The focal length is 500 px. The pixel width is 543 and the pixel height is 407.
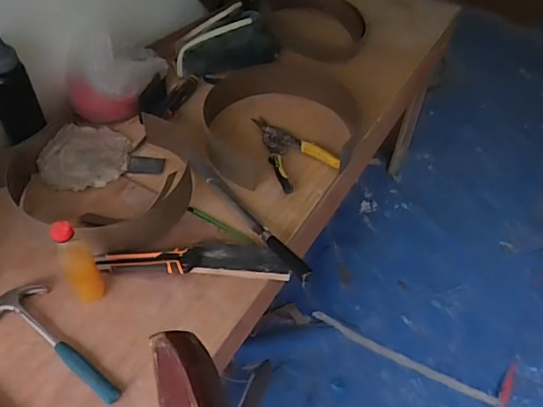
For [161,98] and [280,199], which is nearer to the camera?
[280,199]

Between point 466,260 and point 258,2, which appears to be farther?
point 466,260

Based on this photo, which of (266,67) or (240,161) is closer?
(240,161)

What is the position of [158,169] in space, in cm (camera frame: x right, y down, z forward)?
(-23.6, -7.1, 104.7)

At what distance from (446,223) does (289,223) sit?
3.652 feet

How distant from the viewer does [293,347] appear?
4.896 feet

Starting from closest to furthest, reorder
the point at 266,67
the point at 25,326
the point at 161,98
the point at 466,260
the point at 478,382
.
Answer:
the point at 25,326 < the point at 161,98 < the point at 266,67 < the point at 478,382 < the point at 466,260

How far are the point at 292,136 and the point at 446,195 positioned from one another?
1078mm

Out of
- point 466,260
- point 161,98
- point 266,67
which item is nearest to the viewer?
point 161,98

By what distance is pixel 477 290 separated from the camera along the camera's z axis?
1646 millimetres

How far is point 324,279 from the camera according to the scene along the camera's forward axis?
5.352 feet

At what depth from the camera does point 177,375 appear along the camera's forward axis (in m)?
0.320

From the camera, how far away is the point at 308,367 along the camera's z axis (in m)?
1.457

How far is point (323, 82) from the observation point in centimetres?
119.2

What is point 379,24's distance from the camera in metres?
1.371

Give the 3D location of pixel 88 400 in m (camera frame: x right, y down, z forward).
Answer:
(-0.263, 0.283, 0.718)

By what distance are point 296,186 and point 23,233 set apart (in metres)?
0.525

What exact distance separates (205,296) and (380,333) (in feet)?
2.705

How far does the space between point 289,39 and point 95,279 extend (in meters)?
0.884

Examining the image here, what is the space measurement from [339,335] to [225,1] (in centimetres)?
98.6

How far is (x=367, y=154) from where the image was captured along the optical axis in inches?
47.82

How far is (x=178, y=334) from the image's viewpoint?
1.109 ft

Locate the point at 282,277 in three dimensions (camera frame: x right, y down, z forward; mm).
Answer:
(19, 126, 856)
